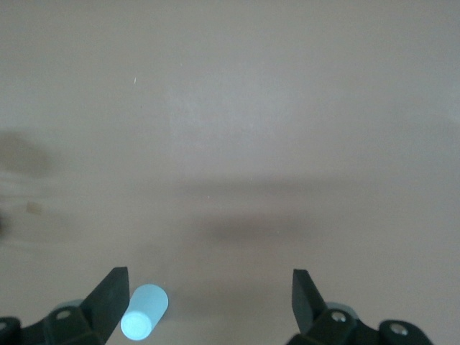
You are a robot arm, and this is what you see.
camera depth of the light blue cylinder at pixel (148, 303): 52.2 cm.
